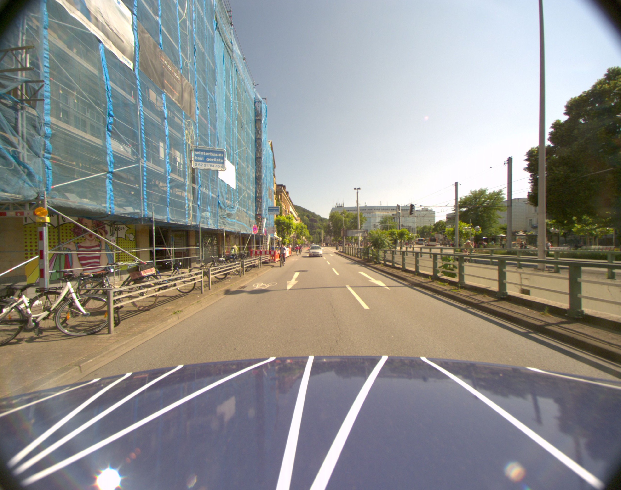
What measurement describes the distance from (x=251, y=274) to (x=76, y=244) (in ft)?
23.1

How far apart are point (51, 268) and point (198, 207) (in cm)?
588

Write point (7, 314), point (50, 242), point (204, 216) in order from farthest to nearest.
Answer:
point (204, 216), point (50, 242), point (7, 314)

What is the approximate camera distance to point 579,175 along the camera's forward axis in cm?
1743

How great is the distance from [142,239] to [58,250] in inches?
164

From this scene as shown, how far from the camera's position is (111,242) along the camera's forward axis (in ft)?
25.6

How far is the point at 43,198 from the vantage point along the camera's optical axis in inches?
197

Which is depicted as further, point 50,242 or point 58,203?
point 50,242

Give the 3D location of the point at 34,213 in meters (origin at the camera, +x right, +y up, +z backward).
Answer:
(-6.36, 0.78, -5.01)

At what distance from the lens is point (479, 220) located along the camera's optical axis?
57.8 m

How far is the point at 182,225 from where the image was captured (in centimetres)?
1025

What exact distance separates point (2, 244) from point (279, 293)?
7.42 metres

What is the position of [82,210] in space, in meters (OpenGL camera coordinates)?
(-6.27, 1.02, -5.97)

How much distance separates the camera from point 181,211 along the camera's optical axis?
10.2 meters

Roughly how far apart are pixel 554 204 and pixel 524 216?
79291 millimetres

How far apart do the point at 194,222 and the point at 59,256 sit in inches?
208

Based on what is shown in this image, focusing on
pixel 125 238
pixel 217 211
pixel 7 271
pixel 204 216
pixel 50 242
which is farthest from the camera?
pixel 217 211

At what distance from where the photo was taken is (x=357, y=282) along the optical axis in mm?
10006

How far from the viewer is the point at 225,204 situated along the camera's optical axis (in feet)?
49.5

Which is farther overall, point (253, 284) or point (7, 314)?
point (253, 284)

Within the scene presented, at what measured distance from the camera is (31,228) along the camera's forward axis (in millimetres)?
6403

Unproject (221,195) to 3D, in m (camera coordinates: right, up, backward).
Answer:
(-5.95, 3.45, -14.45)

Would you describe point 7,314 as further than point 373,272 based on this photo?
No
